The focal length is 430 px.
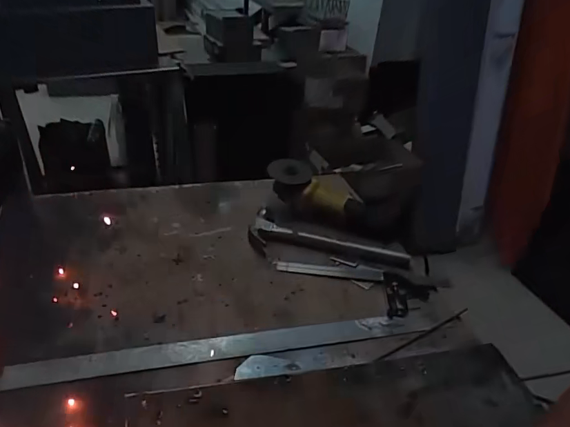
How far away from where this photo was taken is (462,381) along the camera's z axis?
1.996 feet

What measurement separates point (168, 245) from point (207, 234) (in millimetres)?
83

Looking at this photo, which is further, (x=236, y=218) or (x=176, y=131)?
(x=176, y=131)

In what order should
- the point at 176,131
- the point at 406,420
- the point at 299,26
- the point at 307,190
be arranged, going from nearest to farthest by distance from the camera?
the point at 406,420 → the point at 307,190 → the point at 176,131 → the point at 299,26

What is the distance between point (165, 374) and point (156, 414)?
9.0 centimetres

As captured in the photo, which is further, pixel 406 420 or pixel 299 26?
pixel 299 26

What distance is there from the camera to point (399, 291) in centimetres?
75.8

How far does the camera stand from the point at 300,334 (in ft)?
2.176

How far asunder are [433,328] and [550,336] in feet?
5.206

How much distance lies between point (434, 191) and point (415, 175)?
0.462 ft

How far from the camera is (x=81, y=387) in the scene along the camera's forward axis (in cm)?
54.3

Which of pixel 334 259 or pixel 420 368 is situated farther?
pixel 334 259

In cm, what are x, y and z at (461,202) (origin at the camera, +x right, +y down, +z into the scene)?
(76.2, -4.3, 197.6)

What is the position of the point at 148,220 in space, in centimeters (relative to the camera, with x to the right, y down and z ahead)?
(-27.8, 1.5, 84.9)

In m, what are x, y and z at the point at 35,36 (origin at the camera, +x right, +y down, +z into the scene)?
(-0.724, -0.512, 1.203)

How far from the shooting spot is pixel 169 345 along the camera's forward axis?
61.2cm

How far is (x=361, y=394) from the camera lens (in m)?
0.569

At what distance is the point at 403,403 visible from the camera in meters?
0.567

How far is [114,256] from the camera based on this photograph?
0.766 m

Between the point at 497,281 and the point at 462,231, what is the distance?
10.33 inches

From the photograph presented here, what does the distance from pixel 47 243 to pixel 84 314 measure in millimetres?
221

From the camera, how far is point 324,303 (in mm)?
724

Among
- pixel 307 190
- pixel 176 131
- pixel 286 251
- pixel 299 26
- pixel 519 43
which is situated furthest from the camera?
pixel 299 26
